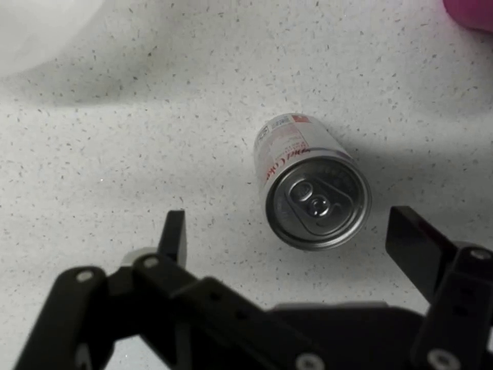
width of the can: 4.8 cm.
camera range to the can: 18.4 cm.
